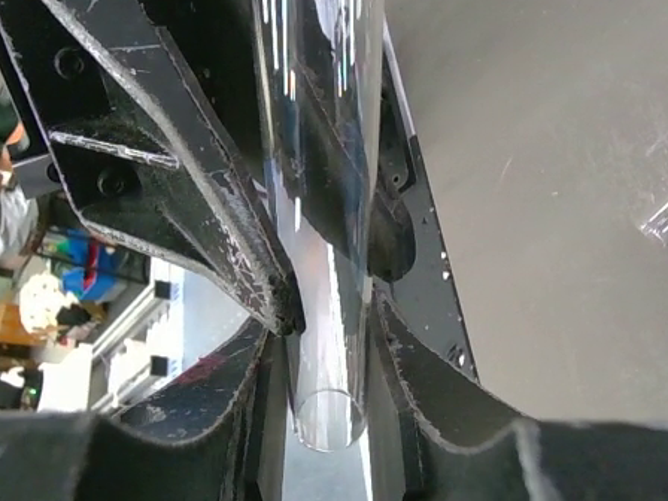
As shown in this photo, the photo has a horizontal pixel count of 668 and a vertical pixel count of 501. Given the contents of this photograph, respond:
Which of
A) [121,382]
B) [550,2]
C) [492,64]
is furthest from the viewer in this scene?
[121,382]

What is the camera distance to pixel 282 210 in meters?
0.10

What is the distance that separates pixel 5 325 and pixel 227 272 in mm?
4463

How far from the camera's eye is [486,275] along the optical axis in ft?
1.41

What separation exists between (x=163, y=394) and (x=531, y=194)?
0.38m

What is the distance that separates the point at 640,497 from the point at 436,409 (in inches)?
1.75

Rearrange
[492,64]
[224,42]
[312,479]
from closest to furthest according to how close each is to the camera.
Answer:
1. [224,42]
2. [492,64]
3. [312,479]

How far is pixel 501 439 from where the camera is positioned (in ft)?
0.11

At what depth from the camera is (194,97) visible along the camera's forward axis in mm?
103

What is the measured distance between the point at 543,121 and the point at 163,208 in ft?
1.15

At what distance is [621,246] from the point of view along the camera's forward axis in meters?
0.35

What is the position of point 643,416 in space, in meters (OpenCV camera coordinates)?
(0.170, 0.091, 0.320)

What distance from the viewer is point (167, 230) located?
5.31 inches

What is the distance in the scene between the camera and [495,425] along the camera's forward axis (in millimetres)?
34

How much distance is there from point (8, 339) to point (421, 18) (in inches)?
164.57

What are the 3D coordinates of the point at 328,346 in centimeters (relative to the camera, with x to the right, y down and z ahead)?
(-0.1, 1.9, 11.5)

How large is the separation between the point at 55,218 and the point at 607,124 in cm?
331.9

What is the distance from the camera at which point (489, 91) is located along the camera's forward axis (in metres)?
0.47

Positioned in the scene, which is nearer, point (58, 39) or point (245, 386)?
point (245, 386)

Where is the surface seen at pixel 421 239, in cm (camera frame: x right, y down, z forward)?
(7.3, -1.0, 49.1)

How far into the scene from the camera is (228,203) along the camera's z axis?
104mm

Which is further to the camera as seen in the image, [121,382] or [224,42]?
[121,382]

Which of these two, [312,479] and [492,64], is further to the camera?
[312,479]
